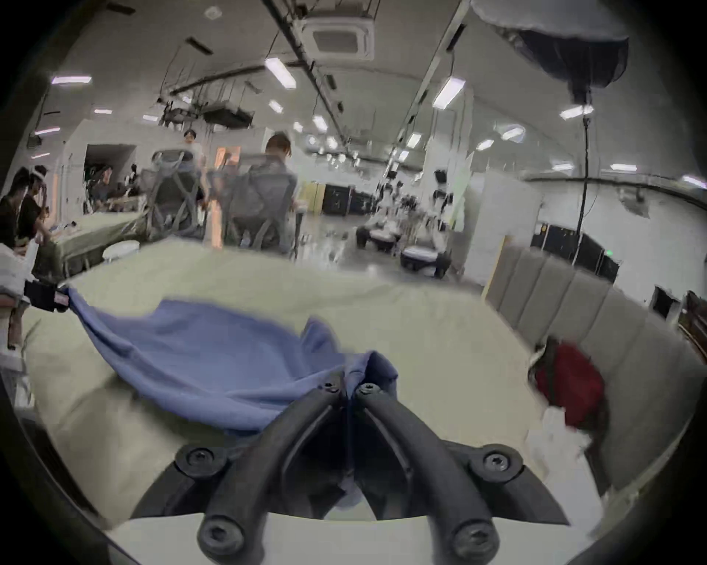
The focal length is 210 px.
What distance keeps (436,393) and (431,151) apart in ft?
20.210

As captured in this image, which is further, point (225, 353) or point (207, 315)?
point (207, 315)

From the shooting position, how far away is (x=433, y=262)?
2694 mm

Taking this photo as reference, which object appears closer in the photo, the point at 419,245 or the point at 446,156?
the point at 419,245

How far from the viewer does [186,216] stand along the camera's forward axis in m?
1.260

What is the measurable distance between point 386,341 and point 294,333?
240 mm

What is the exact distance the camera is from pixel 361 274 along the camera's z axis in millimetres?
1003

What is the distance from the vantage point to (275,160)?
0.881 metres

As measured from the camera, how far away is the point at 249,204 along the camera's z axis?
39.25 inches

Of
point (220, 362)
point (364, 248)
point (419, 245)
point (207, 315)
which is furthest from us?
point (364, 248)

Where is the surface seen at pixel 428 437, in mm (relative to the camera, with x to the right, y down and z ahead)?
(27, 56, 59)

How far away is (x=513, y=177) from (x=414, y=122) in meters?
5.219

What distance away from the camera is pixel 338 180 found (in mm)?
7402

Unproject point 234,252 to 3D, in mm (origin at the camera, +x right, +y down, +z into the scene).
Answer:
(-622, -155, 974)

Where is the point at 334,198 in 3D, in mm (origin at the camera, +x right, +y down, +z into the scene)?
(-714, -3124, 7389)

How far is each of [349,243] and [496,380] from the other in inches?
142.56

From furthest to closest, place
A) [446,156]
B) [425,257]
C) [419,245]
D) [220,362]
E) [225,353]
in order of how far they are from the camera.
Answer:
[446,156] → [419,245] → [425,257] → [225,353] → [220,362]

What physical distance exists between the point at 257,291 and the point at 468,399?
68.4 centimetres

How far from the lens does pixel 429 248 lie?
2868 millimetres

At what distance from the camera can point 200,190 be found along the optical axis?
4.171ft

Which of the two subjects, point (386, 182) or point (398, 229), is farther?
point (398, 229)

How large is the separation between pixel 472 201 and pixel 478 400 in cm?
322.4

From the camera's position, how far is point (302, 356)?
1.366 feet
